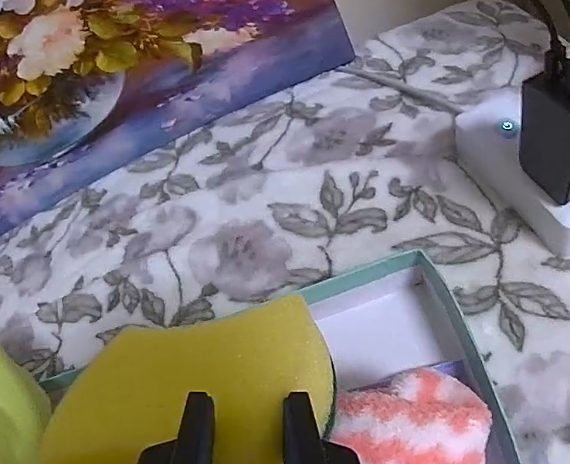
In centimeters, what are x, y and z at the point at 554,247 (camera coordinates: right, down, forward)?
(16.0, 0.5, 24.9)

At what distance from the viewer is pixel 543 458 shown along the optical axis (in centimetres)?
18.6

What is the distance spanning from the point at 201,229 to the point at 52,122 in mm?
198

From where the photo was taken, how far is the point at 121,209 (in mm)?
407

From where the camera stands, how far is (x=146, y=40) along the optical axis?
38.1 cm

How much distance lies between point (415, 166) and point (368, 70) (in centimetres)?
13.8

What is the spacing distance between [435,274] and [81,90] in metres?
0.34

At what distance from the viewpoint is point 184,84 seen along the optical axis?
0.41 m

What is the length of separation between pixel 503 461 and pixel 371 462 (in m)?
0.09

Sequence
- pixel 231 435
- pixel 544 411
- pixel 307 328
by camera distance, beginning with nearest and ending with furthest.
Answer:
pixel 231 435 → pixel 307 328 → pixel 544 411

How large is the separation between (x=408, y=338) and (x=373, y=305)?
0.03 meters

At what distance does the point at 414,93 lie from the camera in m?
0.37

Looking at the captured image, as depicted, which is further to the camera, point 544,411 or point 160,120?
point 160,120

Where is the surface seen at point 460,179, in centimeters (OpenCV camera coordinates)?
(11.9, -3.7, 30.5)

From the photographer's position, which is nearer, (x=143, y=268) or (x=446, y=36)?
(x=143, y=268)

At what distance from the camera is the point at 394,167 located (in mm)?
327

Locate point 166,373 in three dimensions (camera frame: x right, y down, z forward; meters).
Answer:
(-0.037, 0.044, 0.142)

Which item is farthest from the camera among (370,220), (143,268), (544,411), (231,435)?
(143,268)

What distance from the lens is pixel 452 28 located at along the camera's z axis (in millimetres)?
421

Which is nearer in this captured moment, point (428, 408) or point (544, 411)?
point (428, 408)

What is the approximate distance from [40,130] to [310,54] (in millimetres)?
264

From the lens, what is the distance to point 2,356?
20.4 cm

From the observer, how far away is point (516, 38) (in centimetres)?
38.6
